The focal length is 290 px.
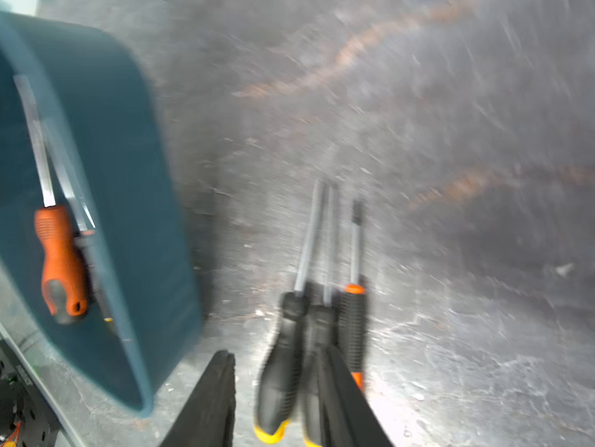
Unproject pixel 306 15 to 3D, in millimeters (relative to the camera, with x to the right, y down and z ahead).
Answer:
(7, -155, 223)

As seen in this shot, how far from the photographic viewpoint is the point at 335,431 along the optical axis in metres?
0.078

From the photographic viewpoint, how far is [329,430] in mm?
88

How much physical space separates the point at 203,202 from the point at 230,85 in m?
0.102

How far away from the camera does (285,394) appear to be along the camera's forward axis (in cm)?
18.5

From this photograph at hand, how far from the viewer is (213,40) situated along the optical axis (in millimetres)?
265

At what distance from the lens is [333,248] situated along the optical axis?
20.0 centimetres

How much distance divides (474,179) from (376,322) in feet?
0.315

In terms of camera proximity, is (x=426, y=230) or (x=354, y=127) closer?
(x=426, y=230)

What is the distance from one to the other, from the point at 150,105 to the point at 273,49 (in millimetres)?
135

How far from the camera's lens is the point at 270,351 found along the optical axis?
0.639ft

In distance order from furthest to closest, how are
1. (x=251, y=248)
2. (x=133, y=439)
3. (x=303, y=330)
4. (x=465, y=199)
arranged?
(x=133, y=439) > (x=251, y=248) > (x=303, y=330) > (x=465, y=199)

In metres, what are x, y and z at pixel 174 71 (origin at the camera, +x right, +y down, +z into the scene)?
(-0.130, -0.149, 0.286)

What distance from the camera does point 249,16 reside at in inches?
9.75

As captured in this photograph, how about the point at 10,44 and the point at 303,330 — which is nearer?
the point at 10,44

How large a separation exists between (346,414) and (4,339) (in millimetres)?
585

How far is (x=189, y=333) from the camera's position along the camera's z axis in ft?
0.662

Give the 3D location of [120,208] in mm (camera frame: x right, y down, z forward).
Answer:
(-85, -7, 130)

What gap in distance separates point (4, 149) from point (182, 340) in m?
0.191

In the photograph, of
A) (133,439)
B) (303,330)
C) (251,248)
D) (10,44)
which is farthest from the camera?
(133,439)

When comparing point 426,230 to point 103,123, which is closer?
point 103,123

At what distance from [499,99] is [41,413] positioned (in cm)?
53.2

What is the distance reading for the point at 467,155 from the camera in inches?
6.73
